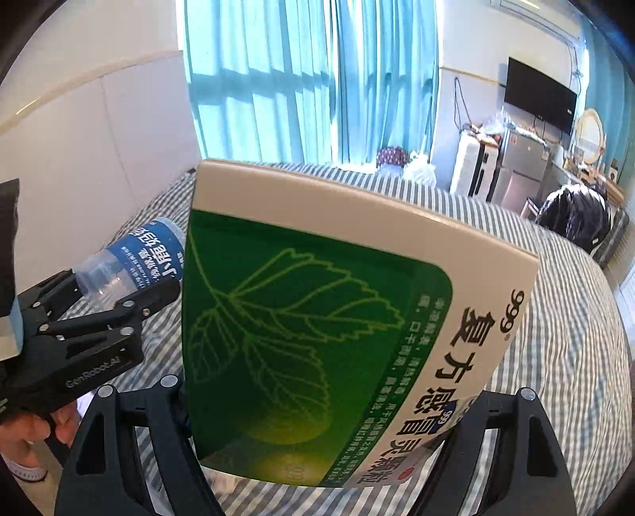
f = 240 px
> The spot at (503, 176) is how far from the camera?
133.3 centimetres
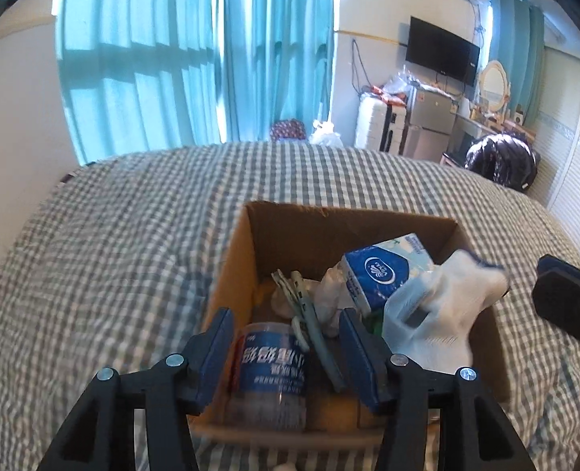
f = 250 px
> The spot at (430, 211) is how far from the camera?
37.9 centimetres
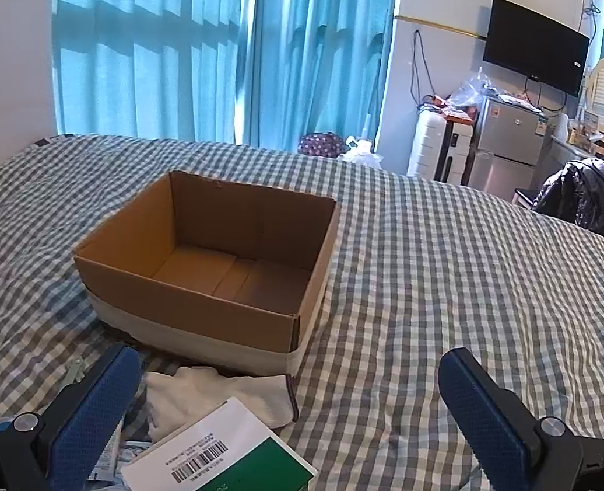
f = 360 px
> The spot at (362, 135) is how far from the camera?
226.3 centimetres
